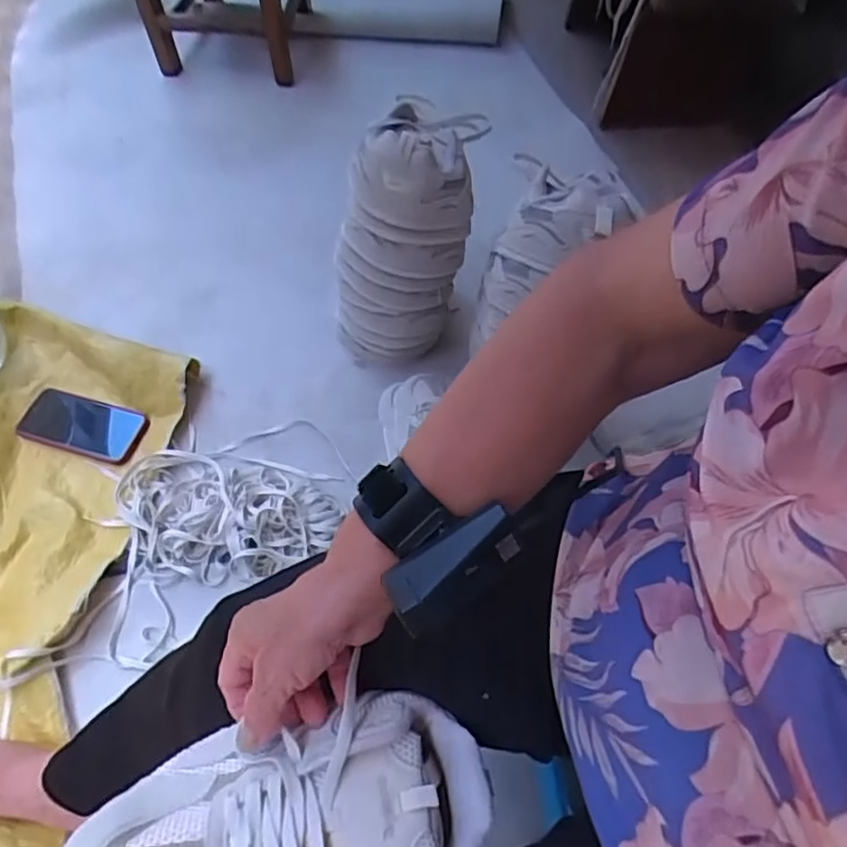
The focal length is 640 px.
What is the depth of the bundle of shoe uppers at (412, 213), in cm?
82.6
